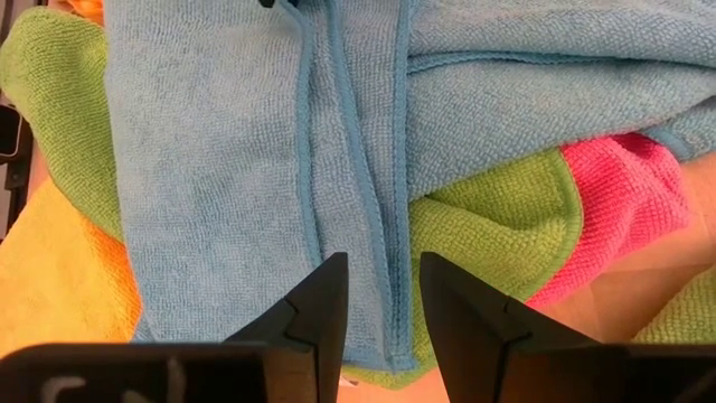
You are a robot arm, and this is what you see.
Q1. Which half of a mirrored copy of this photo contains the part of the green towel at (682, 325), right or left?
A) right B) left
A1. B

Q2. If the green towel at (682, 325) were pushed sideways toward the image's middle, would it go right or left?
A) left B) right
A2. A

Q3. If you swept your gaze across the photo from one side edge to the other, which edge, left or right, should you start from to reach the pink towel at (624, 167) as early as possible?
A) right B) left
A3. A

